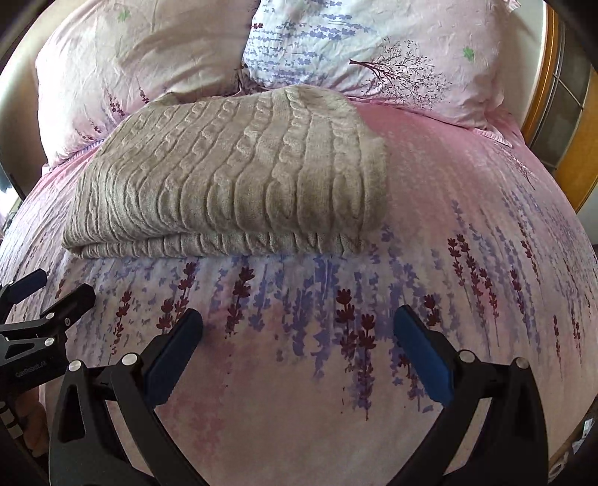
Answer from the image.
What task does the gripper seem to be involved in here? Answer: It seems to be folding or placing a knitted item on a bed.
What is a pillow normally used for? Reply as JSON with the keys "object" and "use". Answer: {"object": "pillow", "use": "supporting the head while resting or sleeping"}
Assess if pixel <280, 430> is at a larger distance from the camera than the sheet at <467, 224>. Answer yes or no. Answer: No
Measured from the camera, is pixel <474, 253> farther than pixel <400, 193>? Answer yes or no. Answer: No
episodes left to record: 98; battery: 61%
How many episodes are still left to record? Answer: 98 episodes
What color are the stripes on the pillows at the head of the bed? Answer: They aren't striped; they have a plant print.
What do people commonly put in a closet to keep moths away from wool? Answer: Cedar blocks or mothballs
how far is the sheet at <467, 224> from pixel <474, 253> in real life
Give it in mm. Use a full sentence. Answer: The direct distance between pixel <474, 253> and the sheet at <467, 224> works out to 28 mm.
